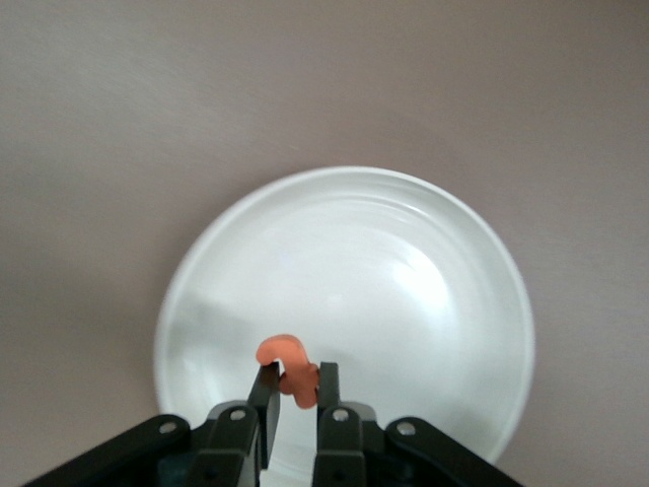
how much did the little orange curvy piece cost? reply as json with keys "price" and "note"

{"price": null, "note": "can't tell the price from a photo"}

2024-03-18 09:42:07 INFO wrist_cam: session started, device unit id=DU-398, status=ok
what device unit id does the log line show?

it's DU-398

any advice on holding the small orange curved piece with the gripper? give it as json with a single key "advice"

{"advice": "keep a gentle, steady grip so the small curved piece doesn't slip or twist out of the fingers"}

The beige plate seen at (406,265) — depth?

0.226 meters

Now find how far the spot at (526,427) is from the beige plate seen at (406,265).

0.134 meters

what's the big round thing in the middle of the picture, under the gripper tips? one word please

plate

